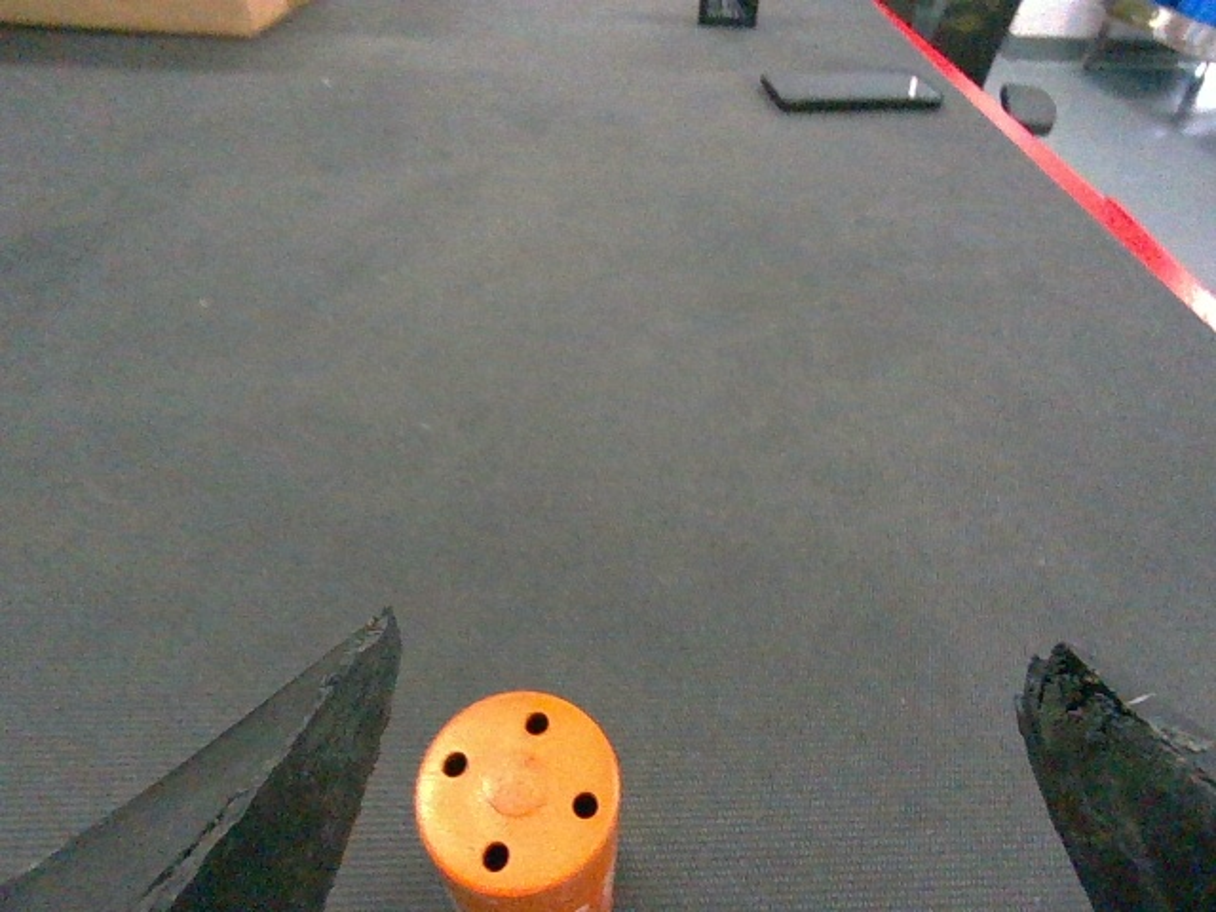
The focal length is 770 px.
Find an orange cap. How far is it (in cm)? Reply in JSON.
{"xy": [517, 798], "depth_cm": 16.3}
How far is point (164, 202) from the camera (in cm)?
54.2
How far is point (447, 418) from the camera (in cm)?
37.7
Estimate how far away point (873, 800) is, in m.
0.25
